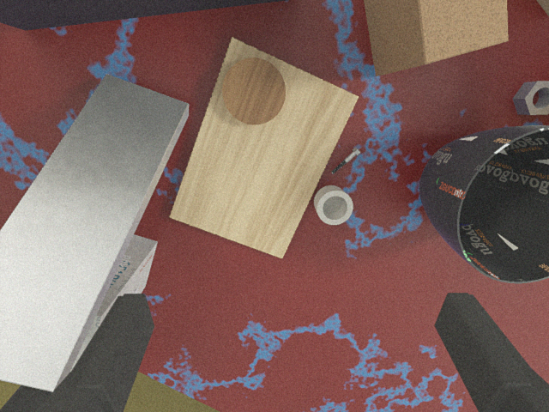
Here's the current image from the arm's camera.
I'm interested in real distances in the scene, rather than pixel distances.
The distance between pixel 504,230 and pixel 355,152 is 14.8 cm.
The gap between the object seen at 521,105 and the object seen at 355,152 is 13.4 cm.
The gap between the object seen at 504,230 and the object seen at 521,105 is 2.4 cm.
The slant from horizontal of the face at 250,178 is 0 degrees.
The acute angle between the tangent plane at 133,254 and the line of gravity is 0 degrees.
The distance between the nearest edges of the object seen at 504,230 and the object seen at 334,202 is 5.8 cm.
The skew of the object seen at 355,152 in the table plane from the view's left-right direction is 43 degrees.
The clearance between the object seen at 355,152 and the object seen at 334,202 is 1.0 cm.
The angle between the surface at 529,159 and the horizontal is 75 degrees.
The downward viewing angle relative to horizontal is 72 degrees.
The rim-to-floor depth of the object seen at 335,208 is 1.7 cm.
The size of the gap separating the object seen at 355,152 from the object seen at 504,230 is 5.7 cm.
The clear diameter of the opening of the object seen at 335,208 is 2.1 cm.
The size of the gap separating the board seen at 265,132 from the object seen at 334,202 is 0.4 cm.
